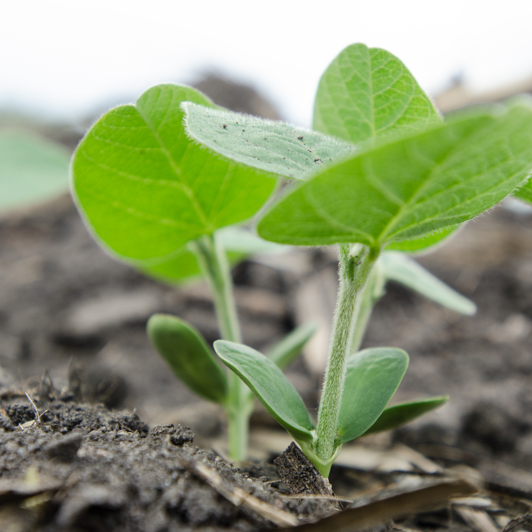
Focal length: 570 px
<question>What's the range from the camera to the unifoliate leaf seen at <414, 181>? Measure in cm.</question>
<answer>Approximately 7.8 cm.</answer>
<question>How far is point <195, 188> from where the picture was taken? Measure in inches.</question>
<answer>It's roughly 4.8 in from the lens.</answer>
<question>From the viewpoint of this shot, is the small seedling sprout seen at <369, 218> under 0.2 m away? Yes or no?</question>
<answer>Yes</answer>
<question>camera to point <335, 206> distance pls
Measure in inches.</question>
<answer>I'd say 3.1 in.</answer>
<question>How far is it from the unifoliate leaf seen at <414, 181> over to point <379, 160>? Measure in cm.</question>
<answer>roughly 0.8 cm</answer>
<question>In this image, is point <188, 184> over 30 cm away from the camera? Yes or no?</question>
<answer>No</answer>
